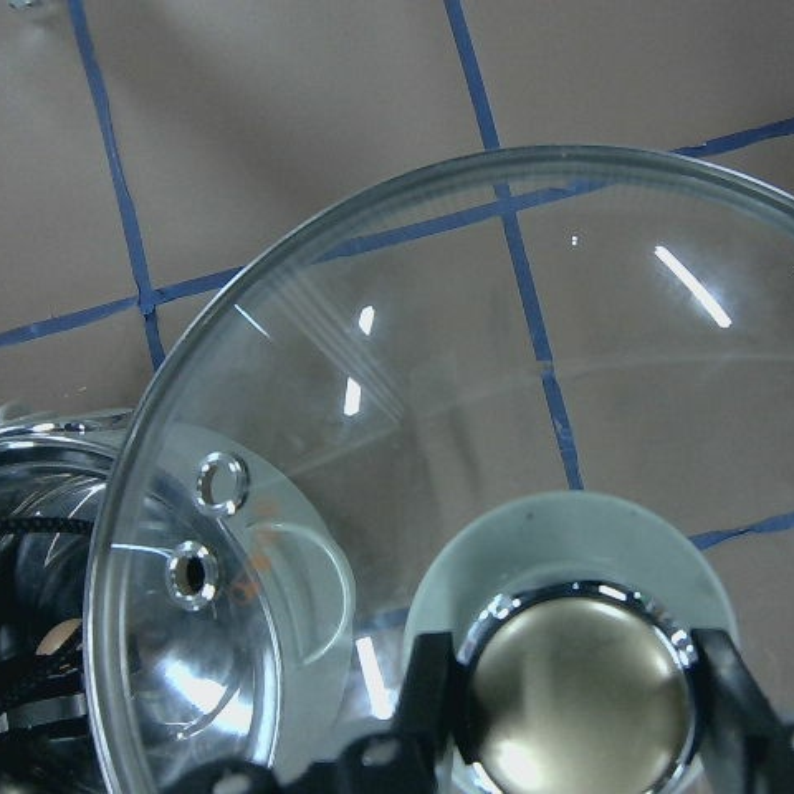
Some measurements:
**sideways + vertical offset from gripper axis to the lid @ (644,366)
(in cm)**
6.8 to the right, 4.2 up

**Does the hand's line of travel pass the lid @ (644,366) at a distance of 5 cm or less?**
no

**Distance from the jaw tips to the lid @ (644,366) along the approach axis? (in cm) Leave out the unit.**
31.9

